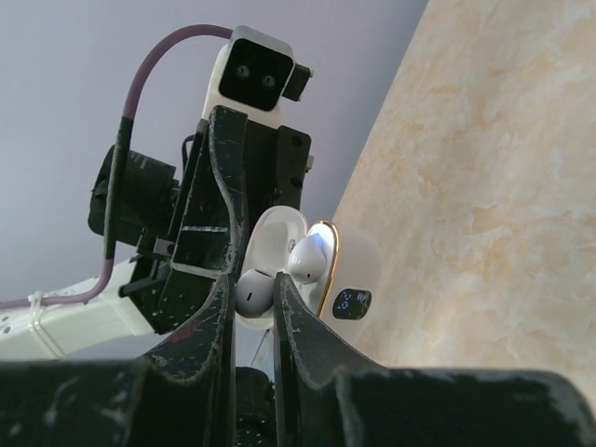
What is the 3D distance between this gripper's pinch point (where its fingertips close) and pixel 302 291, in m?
0.017

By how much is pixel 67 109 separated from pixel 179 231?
0.529m

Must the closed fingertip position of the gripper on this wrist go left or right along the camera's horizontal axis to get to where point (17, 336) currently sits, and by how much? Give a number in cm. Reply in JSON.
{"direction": "left", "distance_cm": 24.2}

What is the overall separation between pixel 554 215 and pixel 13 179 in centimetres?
73.4

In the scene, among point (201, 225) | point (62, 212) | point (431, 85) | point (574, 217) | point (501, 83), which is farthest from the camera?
point (62, 212)

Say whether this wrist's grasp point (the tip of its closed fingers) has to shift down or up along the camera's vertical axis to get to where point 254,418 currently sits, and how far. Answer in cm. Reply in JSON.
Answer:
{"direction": "down", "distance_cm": 19.7}

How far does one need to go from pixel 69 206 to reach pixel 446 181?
0.588 m

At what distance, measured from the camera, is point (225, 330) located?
9.2 cm

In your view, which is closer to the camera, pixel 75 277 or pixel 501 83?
pixel 501 83

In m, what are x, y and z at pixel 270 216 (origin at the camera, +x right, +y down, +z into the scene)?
(-0.011, -0.003, 0.163)

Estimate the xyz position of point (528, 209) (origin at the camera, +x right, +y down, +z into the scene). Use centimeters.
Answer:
(19.5, -1.2, 35.5)

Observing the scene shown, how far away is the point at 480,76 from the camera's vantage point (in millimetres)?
473

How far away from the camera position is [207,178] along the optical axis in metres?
0.234

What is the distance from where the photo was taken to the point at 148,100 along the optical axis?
645mm

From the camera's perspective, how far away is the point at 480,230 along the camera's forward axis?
1.295ft

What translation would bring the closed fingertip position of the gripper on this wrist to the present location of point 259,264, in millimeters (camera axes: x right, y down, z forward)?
(-1, -5, 14)

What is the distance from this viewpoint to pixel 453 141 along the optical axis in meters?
0.479

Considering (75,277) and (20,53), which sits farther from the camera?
(75,277)

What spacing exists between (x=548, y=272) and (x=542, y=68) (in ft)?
0.658

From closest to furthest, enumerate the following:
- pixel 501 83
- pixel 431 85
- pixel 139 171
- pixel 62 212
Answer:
pixel 139 171, pixel 501 83, pixel 431 85, pixel 62 212

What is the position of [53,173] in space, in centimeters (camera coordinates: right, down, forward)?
(-40.6, -8.3, 63.7)

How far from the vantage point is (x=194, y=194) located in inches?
9.05

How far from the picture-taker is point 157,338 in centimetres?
75.6

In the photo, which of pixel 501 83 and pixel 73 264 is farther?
pixel 73 264

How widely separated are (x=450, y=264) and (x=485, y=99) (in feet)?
0.611

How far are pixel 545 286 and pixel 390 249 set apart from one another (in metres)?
0.216

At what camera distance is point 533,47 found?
413 millimetres
